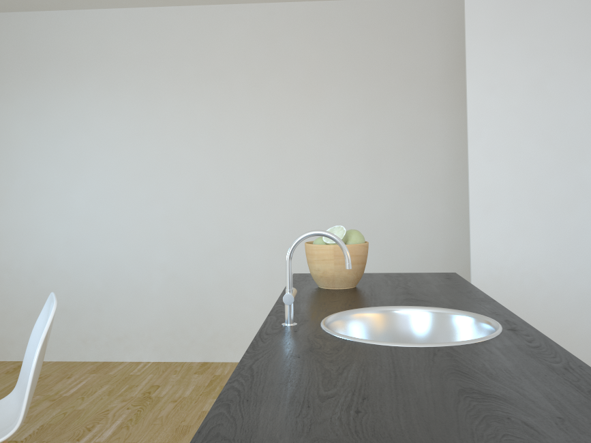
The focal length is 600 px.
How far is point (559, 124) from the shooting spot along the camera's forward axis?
3.03 meters

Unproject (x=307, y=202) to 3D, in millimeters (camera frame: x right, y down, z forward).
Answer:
(92, -146, 4509)

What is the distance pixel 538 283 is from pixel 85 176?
3308mm

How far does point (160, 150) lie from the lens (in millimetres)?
4581

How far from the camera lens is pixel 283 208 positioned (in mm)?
4525

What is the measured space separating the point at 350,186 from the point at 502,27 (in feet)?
5.75

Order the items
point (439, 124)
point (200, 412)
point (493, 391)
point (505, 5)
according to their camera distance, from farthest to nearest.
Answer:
point (439, 124) > point (200, 412) > point (505, 5) > point (493, 391)

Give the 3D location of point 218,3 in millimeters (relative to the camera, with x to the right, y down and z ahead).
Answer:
(-583, -1650, 4454)

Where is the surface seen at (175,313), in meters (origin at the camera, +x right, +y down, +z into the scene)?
(-0.90, 0.69, 4.63)

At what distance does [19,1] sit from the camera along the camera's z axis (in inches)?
172

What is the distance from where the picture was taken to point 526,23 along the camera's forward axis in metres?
3.02

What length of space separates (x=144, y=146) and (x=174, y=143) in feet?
0.77

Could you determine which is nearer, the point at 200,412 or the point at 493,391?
the point at 493,391

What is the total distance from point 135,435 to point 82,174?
218 cm

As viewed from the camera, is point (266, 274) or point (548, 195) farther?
point (266, 274)

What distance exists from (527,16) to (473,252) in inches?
49.1

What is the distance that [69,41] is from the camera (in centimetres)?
460

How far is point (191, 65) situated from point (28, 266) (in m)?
1.99

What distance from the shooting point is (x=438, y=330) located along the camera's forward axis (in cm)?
153

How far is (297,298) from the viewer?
1.74 metres

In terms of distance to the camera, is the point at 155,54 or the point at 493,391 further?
the point at 155,54

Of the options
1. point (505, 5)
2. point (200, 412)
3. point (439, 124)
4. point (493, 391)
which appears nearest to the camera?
point (493, 391)

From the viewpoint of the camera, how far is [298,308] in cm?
160
